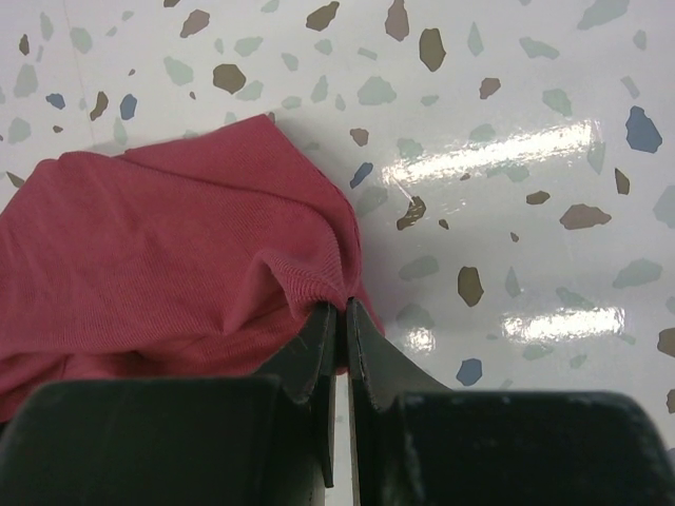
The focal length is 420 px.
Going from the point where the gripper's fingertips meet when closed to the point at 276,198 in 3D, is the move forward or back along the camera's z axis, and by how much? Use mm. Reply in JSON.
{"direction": "forward", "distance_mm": 52}

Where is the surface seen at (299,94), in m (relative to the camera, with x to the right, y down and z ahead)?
(-0.025, -0.089, 0.224)

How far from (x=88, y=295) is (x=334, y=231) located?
0.142 meters

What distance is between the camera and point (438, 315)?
0.217 m

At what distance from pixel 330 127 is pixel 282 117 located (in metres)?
0.029

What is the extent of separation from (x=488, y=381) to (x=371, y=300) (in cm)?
7.3

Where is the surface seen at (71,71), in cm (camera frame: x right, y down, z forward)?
(-17.5, -12.0, 26.1)

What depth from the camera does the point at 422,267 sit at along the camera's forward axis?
0.217 meters

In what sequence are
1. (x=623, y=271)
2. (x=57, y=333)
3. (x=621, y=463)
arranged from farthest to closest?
1. (x=57, y=333)
2. (x=623, y=271)
3. (x=621, y=463)

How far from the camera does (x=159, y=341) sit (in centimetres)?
20.9

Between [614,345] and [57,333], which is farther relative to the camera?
[57,333]

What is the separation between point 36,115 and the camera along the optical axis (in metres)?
0.272

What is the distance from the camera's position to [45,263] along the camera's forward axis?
0.238 metres

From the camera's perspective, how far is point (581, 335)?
0.200m

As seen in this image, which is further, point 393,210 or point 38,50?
point 38,50

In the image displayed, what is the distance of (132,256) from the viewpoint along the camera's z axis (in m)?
0.219

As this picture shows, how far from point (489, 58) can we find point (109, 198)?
209 millimetres

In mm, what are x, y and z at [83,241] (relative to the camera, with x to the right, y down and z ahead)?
(-147, -10, 230)

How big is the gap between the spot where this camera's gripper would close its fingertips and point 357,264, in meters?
0.048

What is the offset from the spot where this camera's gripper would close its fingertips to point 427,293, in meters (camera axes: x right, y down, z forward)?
(0.044, 0.000, 0.068)

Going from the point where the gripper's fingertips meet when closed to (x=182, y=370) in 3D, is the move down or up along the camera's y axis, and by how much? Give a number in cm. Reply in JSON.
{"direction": "down", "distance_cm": 4.2}

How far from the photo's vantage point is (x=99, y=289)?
222 millimetres

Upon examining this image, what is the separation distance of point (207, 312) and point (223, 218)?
48 millimetres

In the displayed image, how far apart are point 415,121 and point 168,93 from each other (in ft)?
0.485

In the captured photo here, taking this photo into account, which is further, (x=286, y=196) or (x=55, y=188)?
(x=55, y=188)

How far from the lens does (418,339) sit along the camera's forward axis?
222mm

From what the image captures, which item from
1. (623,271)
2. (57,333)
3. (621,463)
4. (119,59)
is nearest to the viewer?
(621,463)
